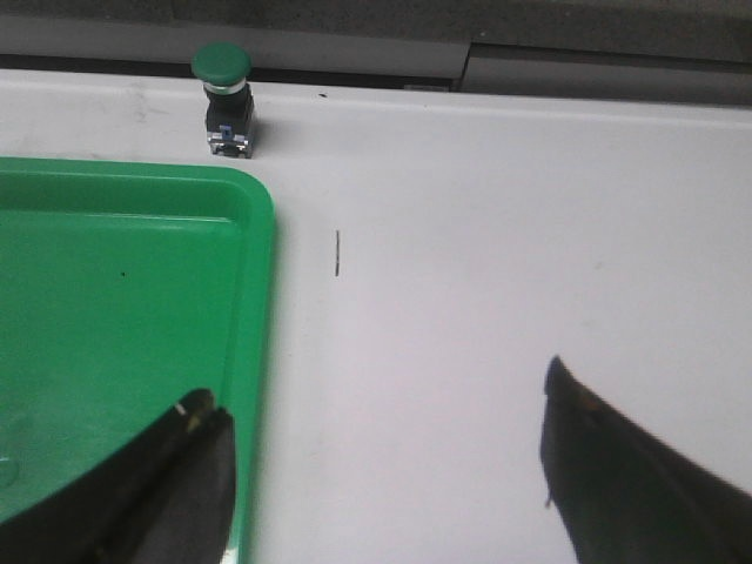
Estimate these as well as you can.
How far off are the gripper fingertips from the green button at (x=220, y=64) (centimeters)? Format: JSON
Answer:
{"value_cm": 32.6}
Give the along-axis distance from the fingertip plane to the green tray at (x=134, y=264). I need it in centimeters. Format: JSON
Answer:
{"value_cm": 25.3}
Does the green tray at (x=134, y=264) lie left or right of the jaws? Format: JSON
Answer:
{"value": "left"}
